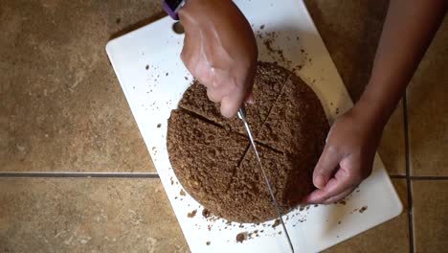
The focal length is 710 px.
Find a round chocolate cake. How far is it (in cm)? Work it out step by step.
Location: (233, 154)
Edges: (179, 179), (323, 112)
Size in pixels = sqrt((323 - 179)^2 + (179 - 112)^2) = 159 px
Real size: about 22.5 cm
Depth = focal length * real size / size in pixels = 710 * 22.5 / 159 = 100.5 cm
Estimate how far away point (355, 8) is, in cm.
109.1
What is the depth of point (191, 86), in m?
1.036
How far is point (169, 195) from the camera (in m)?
1.030
